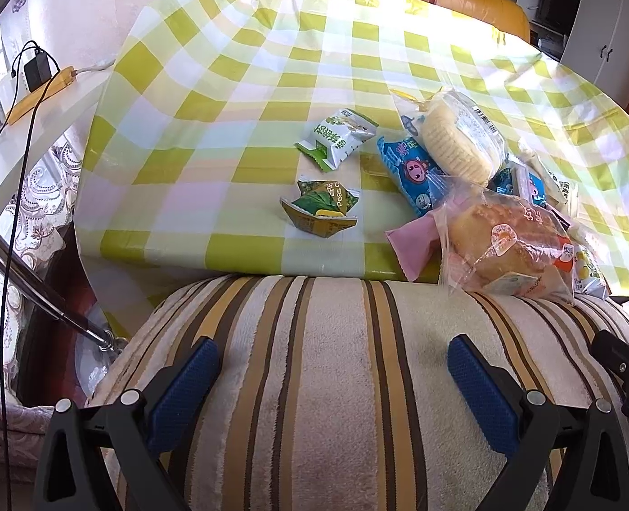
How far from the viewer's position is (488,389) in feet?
0.225

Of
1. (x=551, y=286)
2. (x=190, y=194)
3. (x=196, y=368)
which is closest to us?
(x=196, y=368)

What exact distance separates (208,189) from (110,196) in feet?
0.371

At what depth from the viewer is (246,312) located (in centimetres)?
13.6

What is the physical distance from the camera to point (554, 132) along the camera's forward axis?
348mm

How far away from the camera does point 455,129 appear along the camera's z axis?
166 millimetres

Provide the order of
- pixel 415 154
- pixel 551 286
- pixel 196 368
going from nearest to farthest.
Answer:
1. pixel 196 368
2. pixel 551 286
3. pixel 415 154

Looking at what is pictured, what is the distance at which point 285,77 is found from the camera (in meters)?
0.371

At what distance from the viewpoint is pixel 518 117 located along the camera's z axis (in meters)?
0.368

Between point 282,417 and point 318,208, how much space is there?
0.128 m

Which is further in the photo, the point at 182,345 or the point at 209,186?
the point at 209,186

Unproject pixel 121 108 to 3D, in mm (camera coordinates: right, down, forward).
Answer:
(-217, -162, 219)

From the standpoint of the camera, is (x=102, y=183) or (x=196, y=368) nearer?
(x=196, y=368)

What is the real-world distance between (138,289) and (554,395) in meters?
0.313

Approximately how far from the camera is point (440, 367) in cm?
10.0

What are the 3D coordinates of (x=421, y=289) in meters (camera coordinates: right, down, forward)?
(0.061, 0.019, 0.150)

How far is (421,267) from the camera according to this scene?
17.8 centimetres

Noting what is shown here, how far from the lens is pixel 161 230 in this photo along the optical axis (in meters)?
0.201

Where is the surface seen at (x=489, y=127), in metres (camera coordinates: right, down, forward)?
(0.134, -0.102, 0.168)

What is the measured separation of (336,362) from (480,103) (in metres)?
0.511

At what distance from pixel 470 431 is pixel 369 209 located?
175 mm

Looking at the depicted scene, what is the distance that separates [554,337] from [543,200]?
164 mm

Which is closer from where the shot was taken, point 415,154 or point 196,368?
point 196,368
